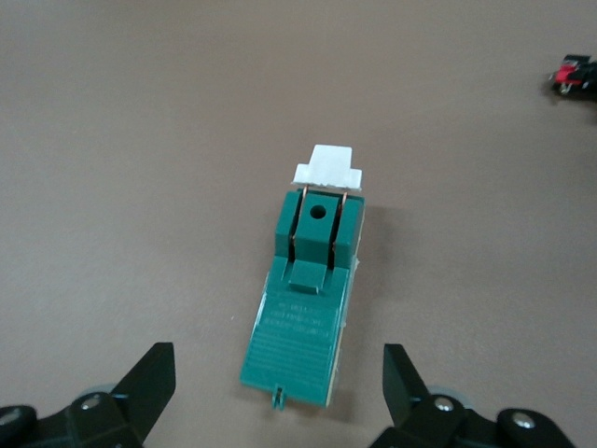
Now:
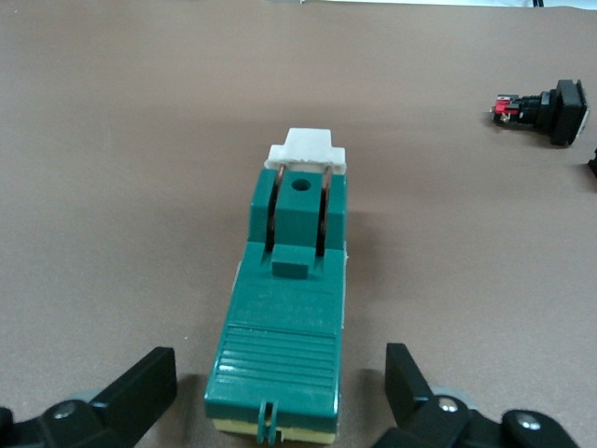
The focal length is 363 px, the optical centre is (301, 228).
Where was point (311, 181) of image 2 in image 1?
[326, 208]
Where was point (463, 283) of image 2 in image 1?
[460, 287]
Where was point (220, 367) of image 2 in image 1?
[248, 359]
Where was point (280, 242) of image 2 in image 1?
[299, 258]
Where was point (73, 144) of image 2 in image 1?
[140, 124]
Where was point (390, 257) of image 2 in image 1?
[400, 256]
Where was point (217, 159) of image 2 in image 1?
[260, 142]
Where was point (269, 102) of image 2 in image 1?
[312, 66]
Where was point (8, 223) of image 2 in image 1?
[102, 208]
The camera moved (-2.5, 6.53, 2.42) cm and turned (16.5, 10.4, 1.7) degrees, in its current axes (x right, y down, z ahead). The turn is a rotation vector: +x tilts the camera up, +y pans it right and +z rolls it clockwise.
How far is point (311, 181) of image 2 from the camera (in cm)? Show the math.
Match in image 1: (326, 208)
Lens distortion: small
Without the rotation = (326, 208) rotated by (-16.5, -10.4, -1.7) degrees = (260, 315)
Shift in y = 315 - 181 = 134 px
Pixels from centre = 315 - 228 = 87 px
Depth = (focal length * move down - pixels from centre * move ahead) / shift = (363 * 6.53 - 87 * 2.42) / 134 = (2370.39 - 210.54) / 134 = 2159.85 / 134 = 16.1 cm
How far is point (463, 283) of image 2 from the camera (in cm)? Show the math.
Match in image 1: (460, 287)
Lens distortion: small
Without the rotation = (460, 287) rotated by (-16.5, -10.4, -1.7) degrees = (400, 391)
Shift in y = 391 - 283 = 108 px
Pixels from centre = 391 - 228 = 163 px
Depth = (focal length * move down - pixels from centre * move ahead) / shift = (363 * 6.53 - 163 * 2.42) / 108 = (2370.39 - 394.46) / 108 = 1975.93 / 108 = 18.3 cm
